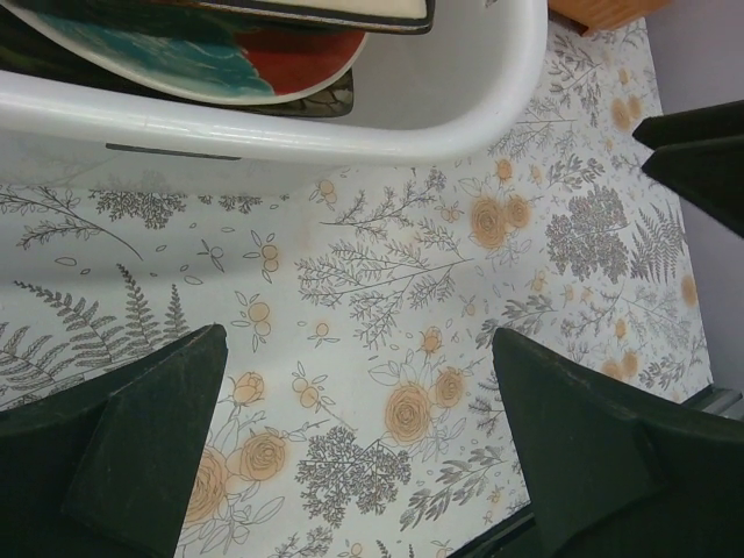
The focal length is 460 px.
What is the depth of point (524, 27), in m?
0.189
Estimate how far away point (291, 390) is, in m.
0.273
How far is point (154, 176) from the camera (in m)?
0.197
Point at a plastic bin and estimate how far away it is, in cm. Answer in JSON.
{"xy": [440, 93], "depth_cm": 21.2}
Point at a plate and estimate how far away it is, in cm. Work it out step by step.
Location: (213, 57)
Edges: (42, 33), (343, 75)
Apparent span = sqrt((343 - 42)**2 + (75 - 33)**2) = 304 px
Actual span ~ 12.9 cm
Distance = focal length * actual span / apparent span = 460 * 12.9 / 304 = 19.5 cm
